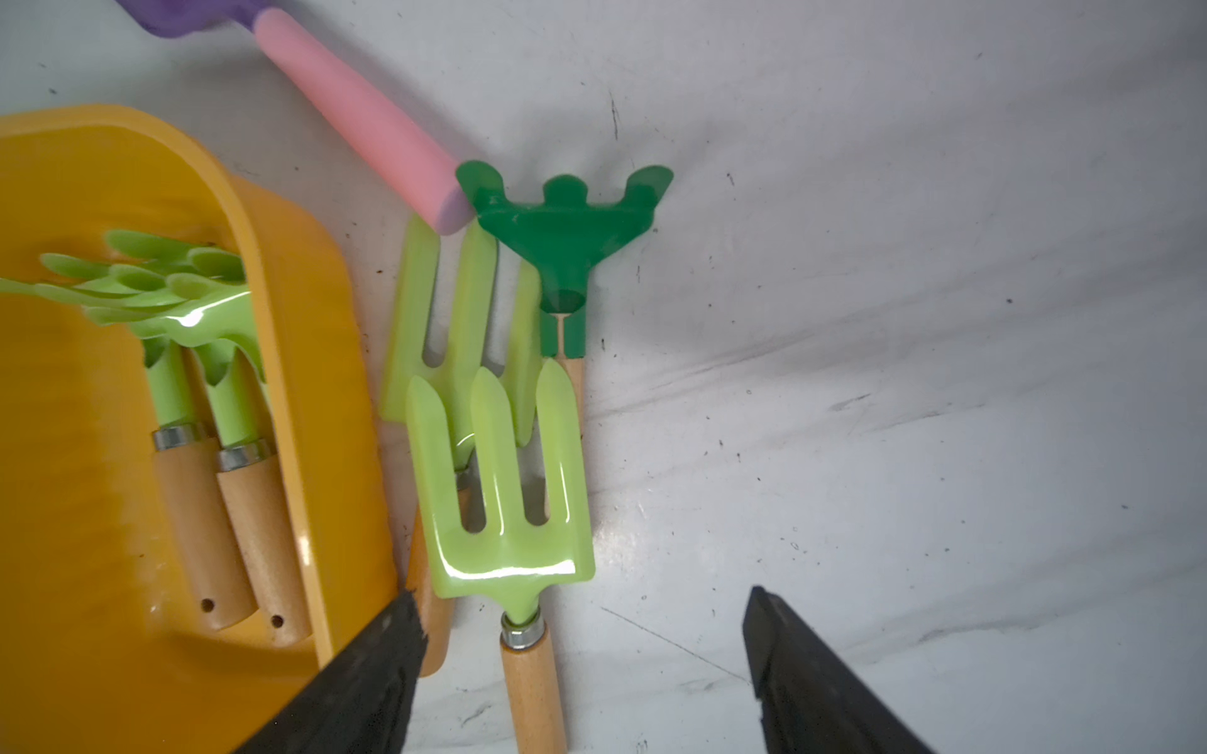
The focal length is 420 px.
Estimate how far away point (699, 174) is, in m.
0.172
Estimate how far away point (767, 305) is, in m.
0.176
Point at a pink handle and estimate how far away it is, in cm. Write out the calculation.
Position in the image: (383, 134)
Edge pixels: (344, 137), (385, 97)
Span in pixels = sqrt((385 - 344)**2 + (137 - 97)**2) = 57 px
True span ~ 2.2 cm
Distance from the camera = focal length * true span / span in pixels = 420 * 2.2 / 57 = 16.2 cm
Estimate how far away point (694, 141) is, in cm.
17.0
